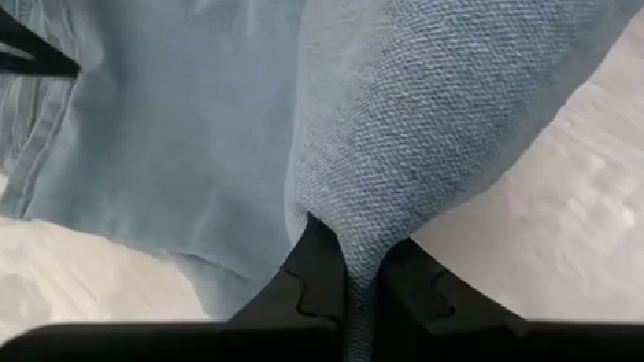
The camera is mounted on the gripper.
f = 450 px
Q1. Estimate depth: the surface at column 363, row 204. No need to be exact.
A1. 9 cm.

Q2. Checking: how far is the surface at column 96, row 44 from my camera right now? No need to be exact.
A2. 34 cm.

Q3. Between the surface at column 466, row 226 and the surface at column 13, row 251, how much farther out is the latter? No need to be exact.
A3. 14 cm.

